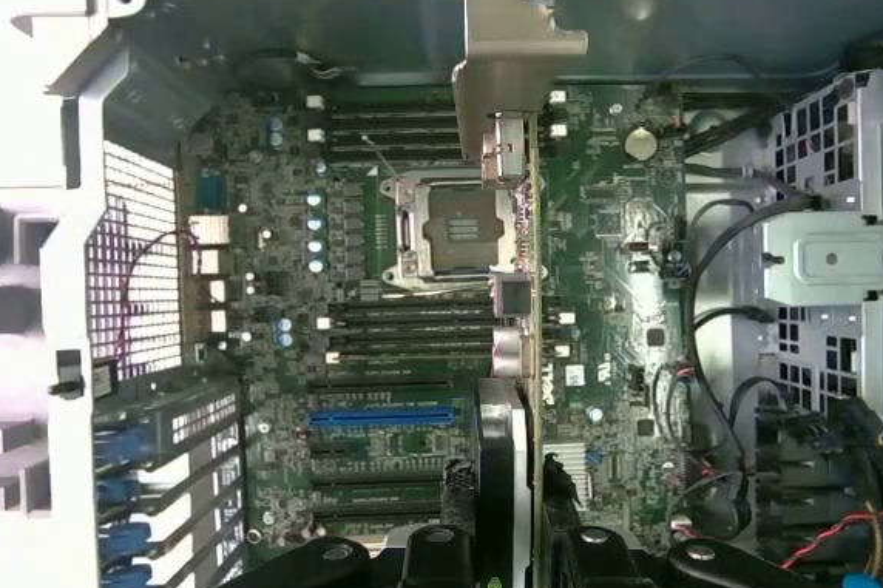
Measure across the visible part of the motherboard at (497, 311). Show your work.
Physical size ≈ 29.0 cm
Endpoints: (211, 325), (677, 303)
Apparent size = sqrt((677 - 211)^2 + (325 - 303)^2) = 467 px
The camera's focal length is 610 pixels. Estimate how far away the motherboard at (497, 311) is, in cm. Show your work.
Distance = focal length * physical size / apparent size = 610 * 29.0 / 467 = 37.9 cm
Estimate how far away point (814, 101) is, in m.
0.353
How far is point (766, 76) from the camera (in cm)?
38.0
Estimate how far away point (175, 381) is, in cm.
33.4
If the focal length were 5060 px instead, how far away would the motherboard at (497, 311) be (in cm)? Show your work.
Distance = focal length * physical size / apparent size = 5060 * 29.0 / 467 = 314.2 cm
